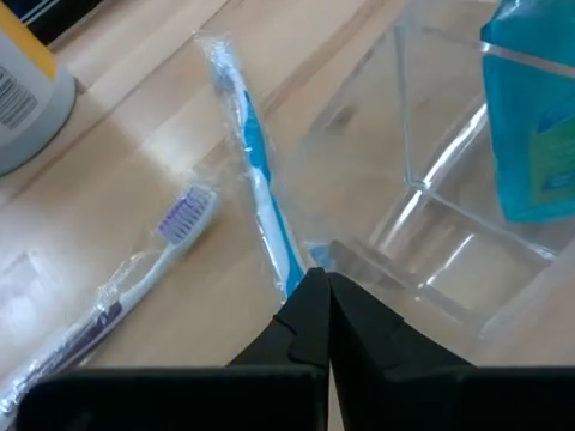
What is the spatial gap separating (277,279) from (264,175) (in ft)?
0.164

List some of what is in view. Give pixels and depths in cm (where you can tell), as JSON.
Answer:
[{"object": "wrapped blue toothbrush", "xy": [252, 168], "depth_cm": 18.2}, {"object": "teal tube", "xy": [552, 108]}]

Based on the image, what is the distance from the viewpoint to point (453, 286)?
0.141 meters

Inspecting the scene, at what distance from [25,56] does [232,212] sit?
174 millimetres

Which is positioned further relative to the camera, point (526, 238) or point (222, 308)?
point (222, 308)

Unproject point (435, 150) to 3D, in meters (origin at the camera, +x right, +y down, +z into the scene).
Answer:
(0.066, -0.029, 0.172)

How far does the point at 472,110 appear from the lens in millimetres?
177

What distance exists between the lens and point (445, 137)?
17.4cm

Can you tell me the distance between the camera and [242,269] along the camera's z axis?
0.169 m

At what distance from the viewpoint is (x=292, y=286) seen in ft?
0.496

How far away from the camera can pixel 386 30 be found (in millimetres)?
220

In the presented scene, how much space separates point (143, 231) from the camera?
0.647 feet

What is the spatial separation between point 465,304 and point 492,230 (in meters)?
0.032

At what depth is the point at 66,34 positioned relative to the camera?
0.331m

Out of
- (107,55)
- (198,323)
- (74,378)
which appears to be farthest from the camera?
(107,55)

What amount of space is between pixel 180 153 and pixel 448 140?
13.9 cm

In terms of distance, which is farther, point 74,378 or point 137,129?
point 137,129

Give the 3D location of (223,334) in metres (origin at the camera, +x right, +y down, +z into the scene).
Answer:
(-0.026, 0.048, 0.157)
